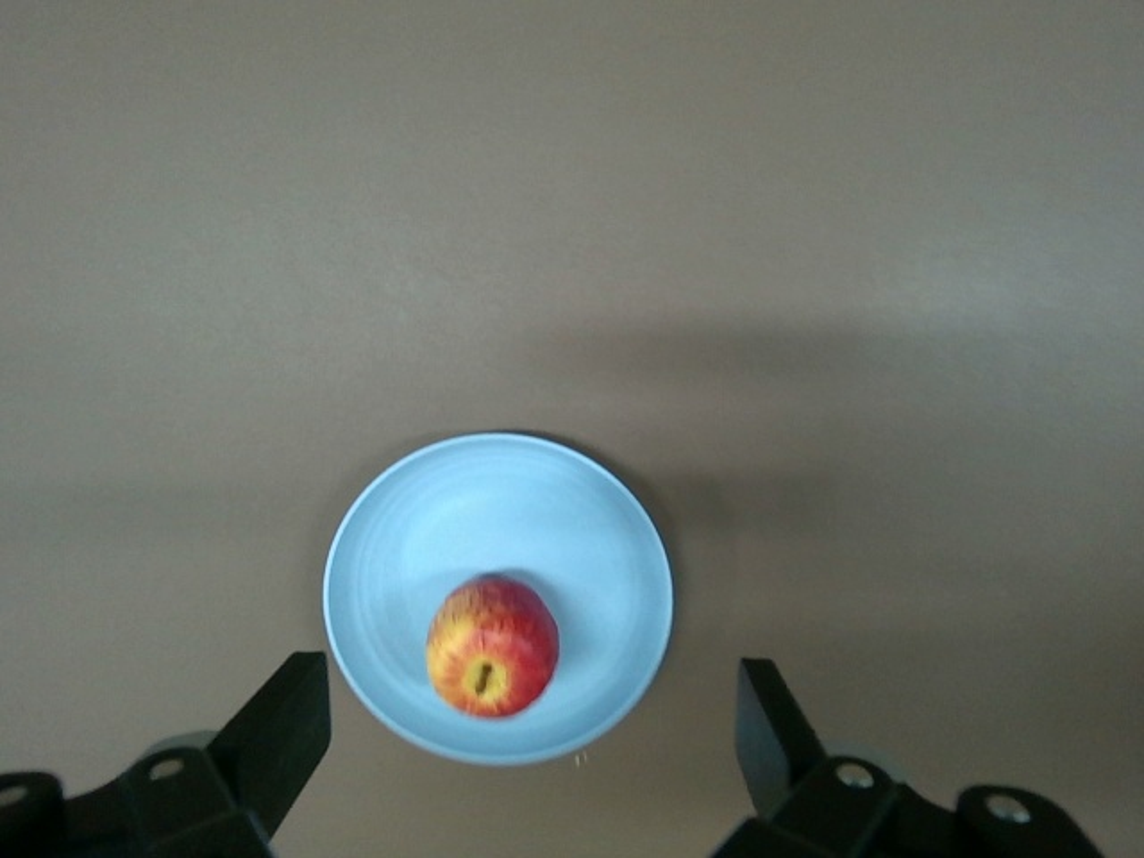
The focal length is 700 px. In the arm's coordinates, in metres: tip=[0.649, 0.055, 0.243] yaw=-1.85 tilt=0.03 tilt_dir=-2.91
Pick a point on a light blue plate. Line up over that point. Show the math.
Light blue plate: at (519, 504)
Spot straight below the gripper: (553, 496)
Offset right in the picture ≈ -0.020 m
Offset up in the picture ≈ -0.006 m
Picture right, in the arm's axes = (cos(yaw), sin(yaw)) = (cos(-1.85), sin(-1.85)) = (-0.276, -0.961)
Picture up, in the arm's axes = (-sin(yaw), cos(yaw)) = (0.961, -0.276)
Move = offset right · picture right + offset up · picture up = -0.020 · (-0.276, -0.961) + (-0.006) · (0.961, -0.276) = (0.000, 0.021) m
Target = tip + move = (0.649, 0.055) + (0.000, 0.021) = (0.649, 0.076) m
Distance to move = √(0.000² + 0.021²) = 0.021 m
Lined up before the move (within 0.02 m)? 0.021 ≥ 0.02, so no
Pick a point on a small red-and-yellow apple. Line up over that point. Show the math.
Small red-and-yellow apple: at (494, 639)
Spot straight below the gripper: (553, 496)
Offset right in the picture ≈ -0.031 m
Offset up in the picture ≈ -0.065 m
Picture right, in the arm's axes = (cos(yaw), sin(yaw)) = (cos(-1.85), sin(-1.85)) = (-0.276, -0.961)
Picture up, in the arm's axes = (-sin(yaw), cos(yaw)) = (0.961, -0.276)
Move = offset right · picture right + offset up · picture up = -0.031 · (-0.276, -0.961) + (-0.065) · (0.961, -0.276) = (-0.054, 0.048) m
Target = tip + move = (0.649, 0.055) + (-0.054, 0.048) = (0.595, 0.103) m
Distance to move = √((-0.054)² + 0.048²) = 0.072 m
Lined up before the move (within 0.02 m)? 0.072 ≥ 0.02, so no
